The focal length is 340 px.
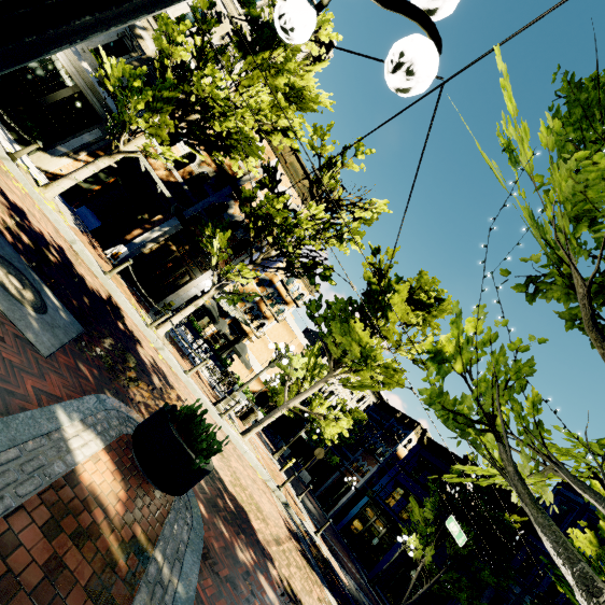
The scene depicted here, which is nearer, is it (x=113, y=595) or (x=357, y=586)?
(x=113, y=595)

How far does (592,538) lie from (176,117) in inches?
639

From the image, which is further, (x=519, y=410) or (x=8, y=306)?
(x=8, y=306)

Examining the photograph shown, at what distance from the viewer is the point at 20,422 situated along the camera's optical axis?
108 inches

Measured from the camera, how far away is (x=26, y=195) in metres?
9.13

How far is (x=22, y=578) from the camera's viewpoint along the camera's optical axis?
1981 mm

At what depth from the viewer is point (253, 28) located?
10.8 m

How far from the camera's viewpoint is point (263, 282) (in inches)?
1352

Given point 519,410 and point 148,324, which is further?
point 148,324

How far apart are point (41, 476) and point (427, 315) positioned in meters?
13.9

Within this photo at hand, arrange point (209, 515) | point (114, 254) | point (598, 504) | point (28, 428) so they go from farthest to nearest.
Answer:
point (114, 254) → point (209, 515) → point (28, 428) → point (598, 504)

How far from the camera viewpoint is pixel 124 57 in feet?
45.9

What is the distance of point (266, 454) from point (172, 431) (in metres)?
15.5

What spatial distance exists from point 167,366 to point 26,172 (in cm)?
697

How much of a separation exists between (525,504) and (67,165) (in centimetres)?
1724

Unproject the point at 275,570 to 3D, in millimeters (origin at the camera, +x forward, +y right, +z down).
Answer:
(6632, -496, 5003)

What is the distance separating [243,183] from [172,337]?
7.81 m

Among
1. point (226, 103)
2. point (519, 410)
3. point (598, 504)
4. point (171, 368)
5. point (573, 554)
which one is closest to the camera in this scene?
point (573, 554)

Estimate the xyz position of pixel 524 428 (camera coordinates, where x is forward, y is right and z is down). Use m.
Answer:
(3.26, 2.14, 1.21)

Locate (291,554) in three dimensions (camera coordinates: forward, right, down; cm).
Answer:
(865, -25, 617)

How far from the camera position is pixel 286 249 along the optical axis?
1269 centimetres

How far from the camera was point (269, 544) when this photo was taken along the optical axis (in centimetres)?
753

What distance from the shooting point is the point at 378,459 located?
3325 cm
